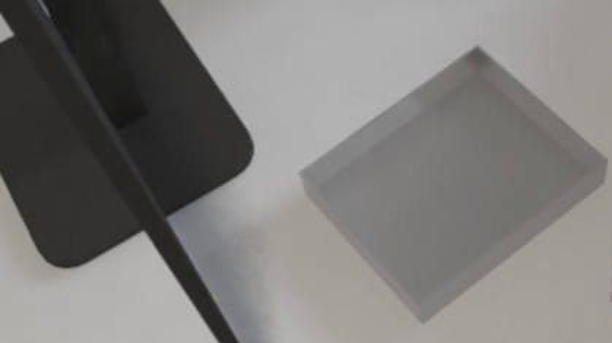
### For this image, determine the depth of the point at (31, 149).
Approximately 77.1 cm

### the depth at the monitor located at (25, 116)?
Approximately 78.9 cm

### what is distance of the point at (381, 57) to the camera
Approximately 77.2 cm

### Estimate the real-world distance between the monitor located at (25, 116) and the point at (108, 186).
Approximately 9.9 cm

### If I'm looking through this camera, how far away is the point at (393, 162)?
Approximately 71.9 cm

### Looking at this photo, what's the depth of the point at (108, 186)?
Approximately 74.2 cm

